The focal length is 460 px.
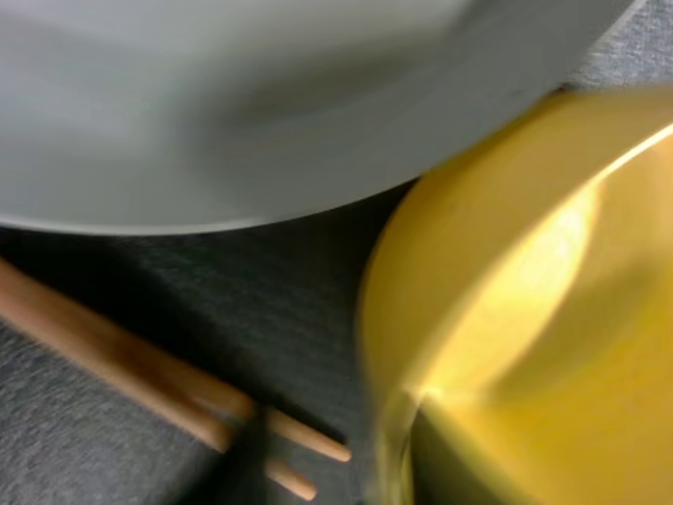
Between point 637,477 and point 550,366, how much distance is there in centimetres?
3.5

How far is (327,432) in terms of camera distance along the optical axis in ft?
0.453

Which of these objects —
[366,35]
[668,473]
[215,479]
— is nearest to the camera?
[215,479]

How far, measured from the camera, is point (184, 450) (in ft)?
0.403

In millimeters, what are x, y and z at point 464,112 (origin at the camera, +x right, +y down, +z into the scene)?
(24, -26, 84)

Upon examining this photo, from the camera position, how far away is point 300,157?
0.285 ft

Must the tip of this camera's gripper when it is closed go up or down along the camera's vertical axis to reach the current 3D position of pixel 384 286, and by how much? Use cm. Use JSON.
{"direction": "up", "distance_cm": 2.7}

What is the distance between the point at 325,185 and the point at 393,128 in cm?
1.8

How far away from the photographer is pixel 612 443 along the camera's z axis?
0.412 ft

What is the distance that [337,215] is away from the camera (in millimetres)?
104

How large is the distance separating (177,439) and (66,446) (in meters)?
0.026

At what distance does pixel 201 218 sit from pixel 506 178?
51mm

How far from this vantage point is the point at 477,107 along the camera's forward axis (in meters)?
0.084

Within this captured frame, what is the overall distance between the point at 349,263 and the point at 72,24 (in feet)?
0.233

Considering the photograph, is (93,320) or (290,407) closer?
(93,320)

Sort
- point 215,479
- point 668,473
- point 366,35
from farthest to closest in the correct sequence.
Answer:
point 668,473, point 366,35, point 215,479

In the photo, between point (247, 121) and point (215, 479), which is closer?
point (215, 479)

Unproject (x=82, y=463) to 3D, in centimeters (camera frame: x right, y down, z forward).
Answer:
(-6.4, 5.3, 11.4)

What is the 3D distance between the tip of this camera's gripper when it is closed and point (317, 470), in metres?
0.061

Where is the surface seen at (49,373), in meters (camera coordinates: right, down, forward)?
(-0.063, 0.027, 0.100)

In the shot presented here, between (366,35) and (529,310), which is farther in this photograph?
(529,310)

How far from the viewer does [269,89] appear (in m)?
0.085

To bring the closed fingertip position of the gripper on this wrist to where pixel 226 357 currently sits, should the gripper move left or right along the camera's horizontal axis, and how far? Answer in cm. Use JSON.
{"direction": "left", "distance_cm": 2.7}

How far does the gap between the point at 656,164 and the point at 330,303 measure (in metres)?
0.088

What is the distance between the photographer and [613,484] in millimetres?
120

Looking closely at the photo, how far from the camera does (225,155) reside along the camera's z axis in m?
0.086

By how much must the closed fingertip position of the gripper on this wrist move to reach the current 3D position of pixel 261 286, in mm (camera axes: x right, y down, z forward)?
(-18, -26, 11)
